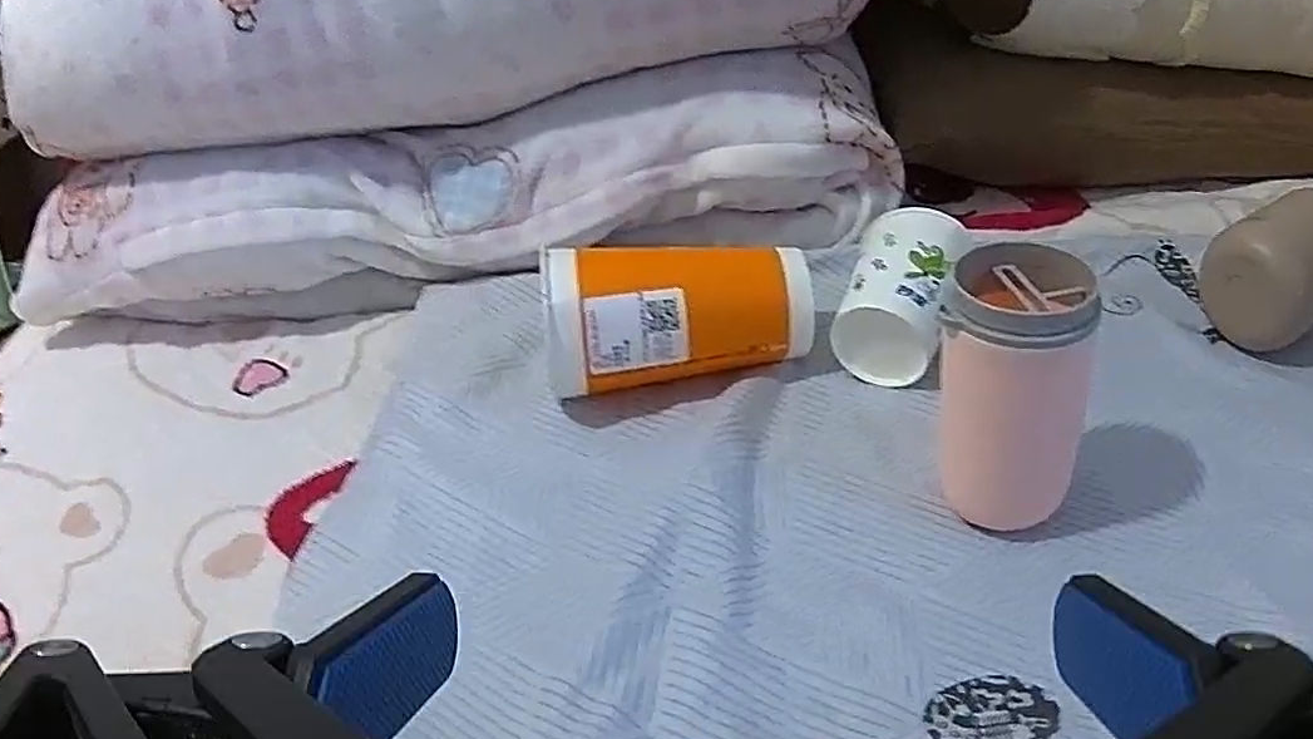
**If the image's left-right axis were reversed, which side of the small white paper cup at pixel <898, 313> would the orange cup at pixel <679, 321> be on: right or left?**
right

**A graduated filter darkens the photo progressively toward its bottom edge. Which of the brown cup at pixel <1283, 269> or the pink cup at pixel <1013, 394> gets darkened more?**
the pink cup

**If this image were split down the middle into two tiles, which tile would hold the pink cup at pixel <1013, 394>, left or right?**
right

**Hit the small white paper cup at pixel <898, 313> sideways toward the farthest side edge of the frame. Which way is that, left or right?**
left

